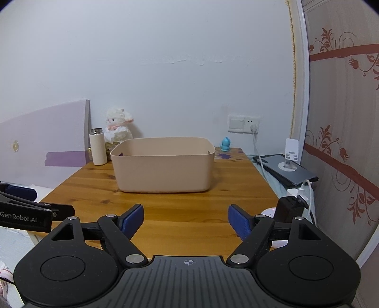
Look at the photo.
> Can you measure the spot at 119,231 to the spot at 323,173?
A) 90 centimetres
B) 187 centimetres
A
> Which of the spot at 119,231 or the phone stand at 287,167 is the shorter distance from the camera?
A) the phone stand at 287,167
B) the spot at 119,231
B
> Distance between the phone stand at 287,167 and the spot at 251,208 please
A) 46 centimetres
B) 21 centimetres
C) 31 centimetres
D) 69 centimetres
A
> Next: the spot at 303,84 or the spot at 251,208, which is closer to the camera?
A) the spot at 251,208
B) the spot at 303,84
A
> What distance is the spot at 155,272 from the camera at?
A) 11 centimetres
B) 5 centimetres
B
